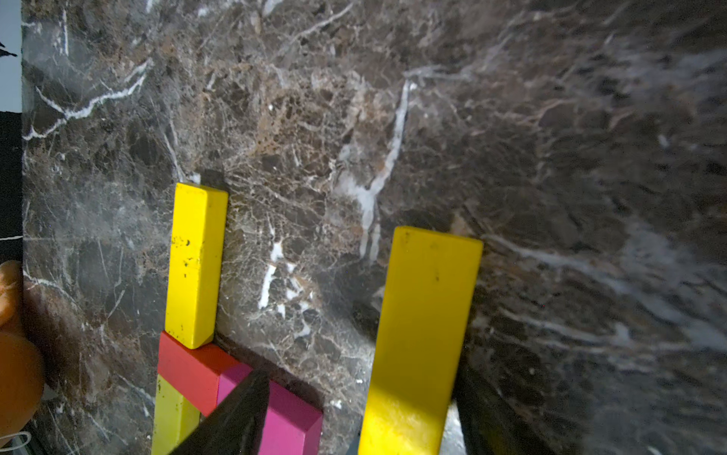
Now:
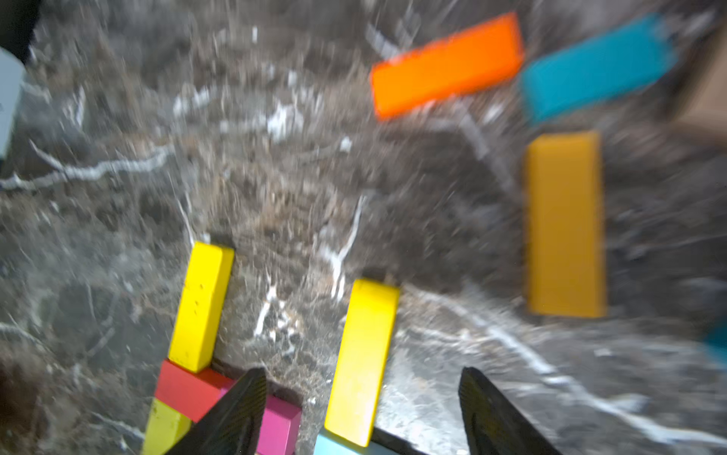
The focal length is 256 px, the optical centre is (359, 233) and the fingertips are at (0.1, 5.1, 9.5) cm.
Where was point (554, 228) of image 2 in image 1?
out of view
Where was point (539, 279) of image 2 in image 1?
out of view
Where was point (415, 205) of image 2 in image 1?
[517, 82]
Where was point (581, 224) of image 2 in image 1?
out of view
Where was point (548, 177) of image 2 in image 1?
out of view
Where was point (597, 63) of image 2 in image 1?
out of view
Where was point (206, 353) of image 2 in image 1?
[205, 327]
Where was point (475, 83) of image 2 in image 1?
out of view
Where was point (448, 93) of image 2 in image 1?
out of view
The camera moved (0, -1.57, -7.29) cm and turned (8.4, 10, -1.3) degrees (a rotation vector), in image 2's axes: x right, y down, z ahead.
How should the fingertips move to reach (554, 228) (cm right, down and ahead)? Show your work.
In image 1: out of view, so can't triangulate
Depth ~ 13.9 cm
Right of the camera = (x - centre x) * depth / focal length = (554 - 359) * 13.9 / 256 = 10.6 cm
Down from the camera = (y - centre y) * depth / focal length = (228 - 233) * 13.9 / 256 = -0.3 cm
From the fingertips = (right, down, depth) - fingertips = (10.6, -0.3, 13.9) - (0.1, 5.1, 9.5) = (10.5, -5.4, 4.4) cm
Would closing now pinch that exact spot? no
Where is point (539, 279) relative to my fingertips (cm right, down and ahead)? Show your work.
In image 1: out of view, so can't triangulate
Depth ~ 13.9 cm
Right of the camera ~ 9.8 cm
Down from the camera ~ 2.3 cm
From the fingertips = (right, down, depth) - fingertips = (9.8, 2.3, 13.9) - (0.1, 5.1, 9.5) = (9.7, -2.8, 4.4) cm
Would closing now pinch that exact spot? no
